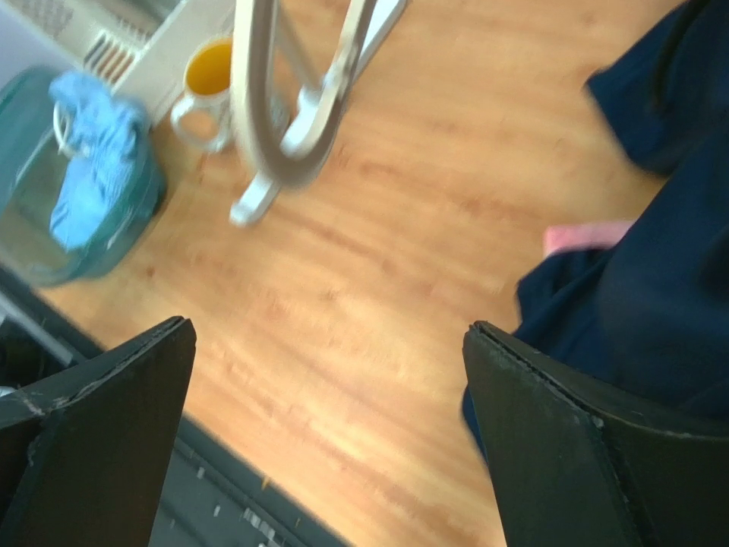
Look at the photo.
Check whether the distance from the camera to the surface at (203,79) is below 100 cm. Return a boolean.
true
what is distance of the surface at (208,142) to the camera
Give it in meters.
0.631
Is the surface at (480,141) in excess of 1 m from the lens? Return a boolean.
false
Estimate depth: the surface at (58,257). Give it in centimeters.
68.8
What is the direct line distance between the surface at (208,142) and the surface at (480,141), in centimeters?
34.4
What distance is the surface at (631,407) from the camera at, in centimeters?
8.3
